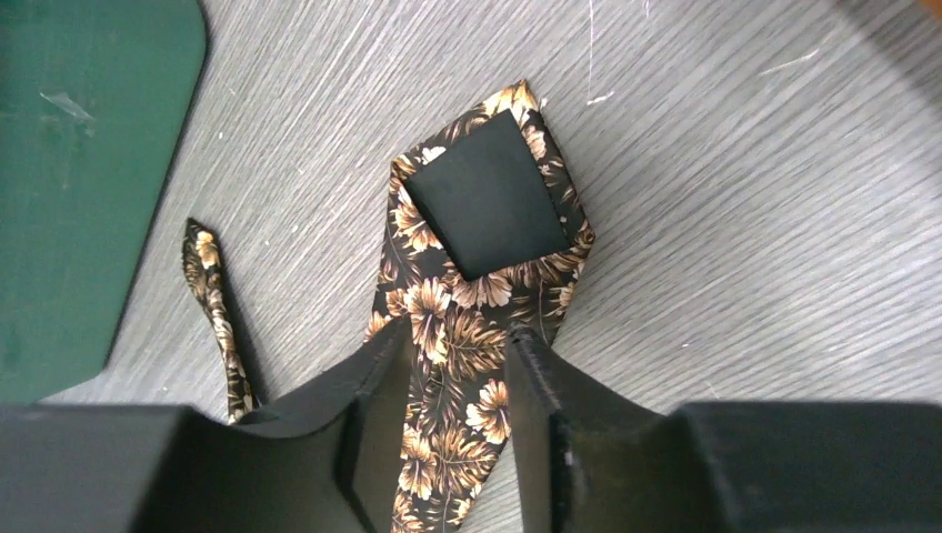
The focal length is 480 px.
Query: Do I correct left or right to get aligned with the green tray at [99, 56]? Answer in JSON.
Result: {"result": "left"}
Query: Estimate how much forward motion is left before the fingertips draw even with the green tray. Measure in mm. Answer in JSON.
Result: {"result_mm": 102}
